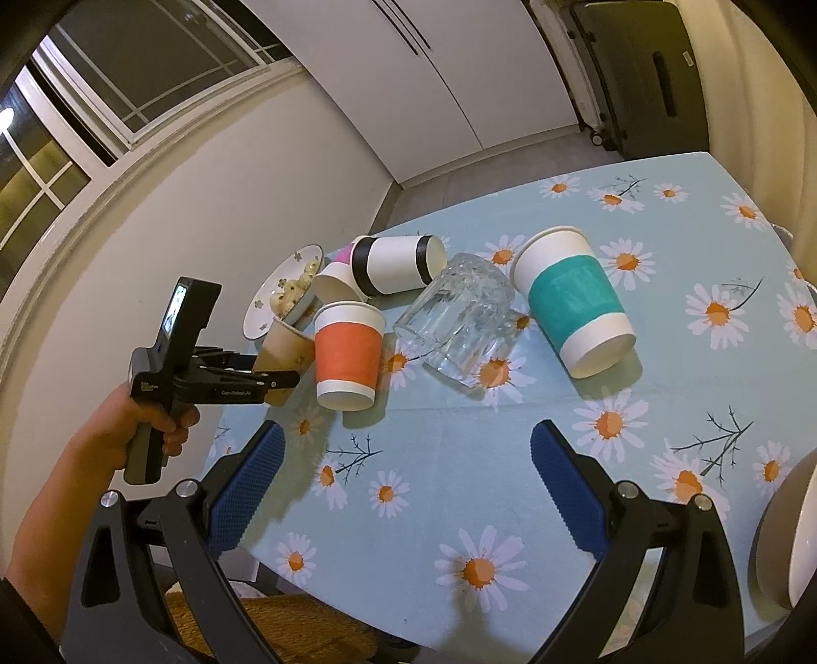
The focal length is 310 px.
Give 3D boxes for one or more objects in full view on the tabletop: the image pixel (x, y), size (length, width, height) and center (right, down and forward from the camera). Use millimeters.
teal paper cup: [566, 289]; [89, 62, 70]; [117, -16, 201] mm
clear glass mug: [465, 315]; [94, 47, 65]; [46, -5, 252] mm

